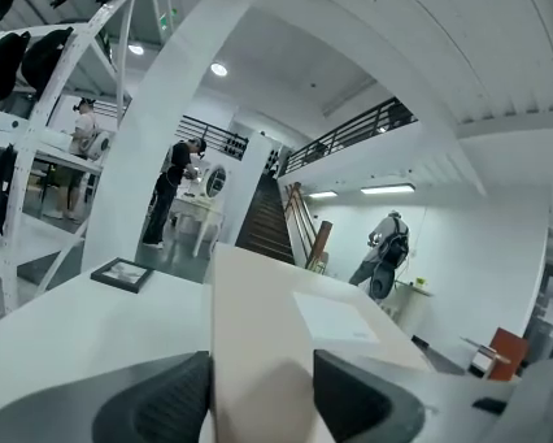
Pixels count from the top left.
Determine whether the point at (99,341) is positioned farther from the camera than the point at (203,248). Return a boolean.
=> False
Check whether the point at (244,429) lies at a greater depth than the folder at (262,354). Return a boolean.
=> False
Range to the point at (326,215) in cm? Digits only.
=> 605.3
